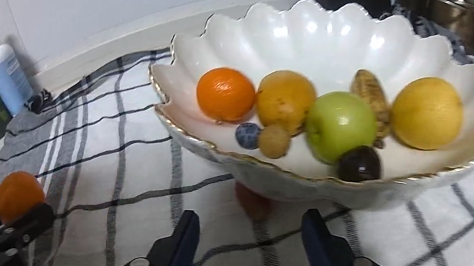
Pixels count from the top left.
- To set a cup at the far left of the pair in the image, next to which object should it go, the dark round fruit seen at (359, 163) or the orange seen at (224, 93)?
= the orange
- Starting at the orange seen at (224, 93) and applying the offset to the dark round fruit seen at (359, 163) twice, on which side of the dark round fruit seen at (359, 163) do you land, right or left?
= right
